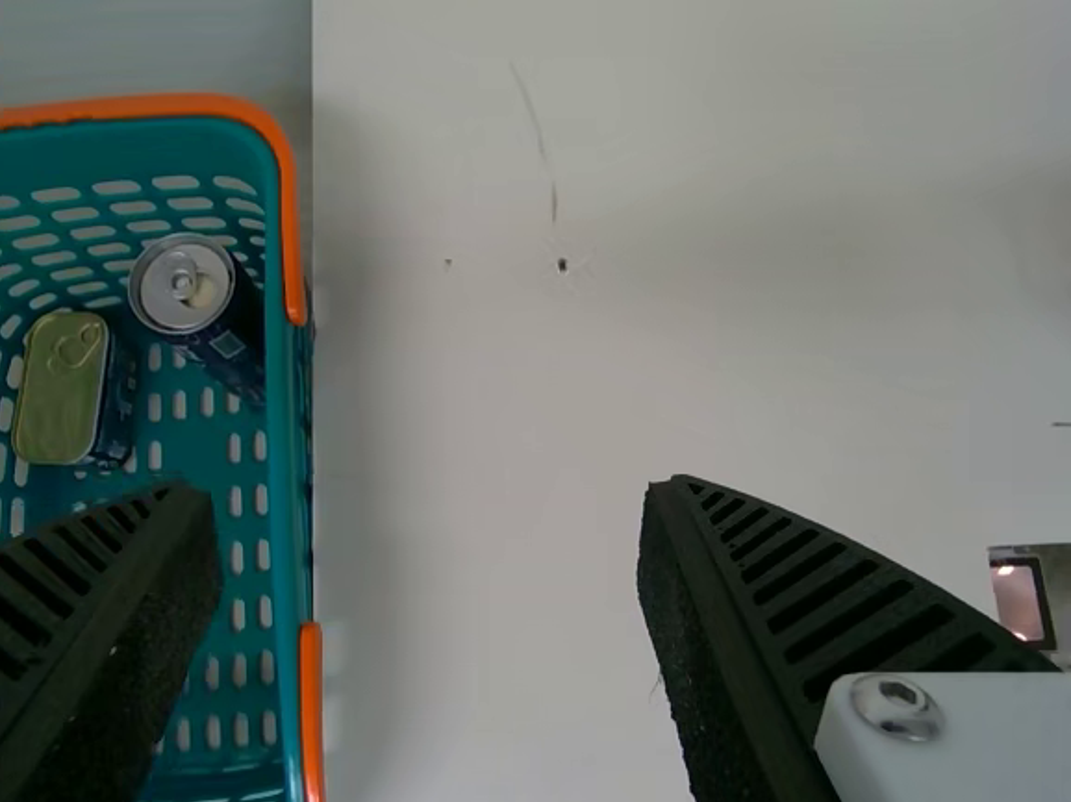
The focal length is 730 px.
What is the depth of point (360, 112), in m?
0.389
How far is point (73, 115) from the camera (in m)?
0.348
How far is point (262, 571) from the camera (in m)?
0.479
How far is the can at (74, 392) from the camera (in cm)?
48.2
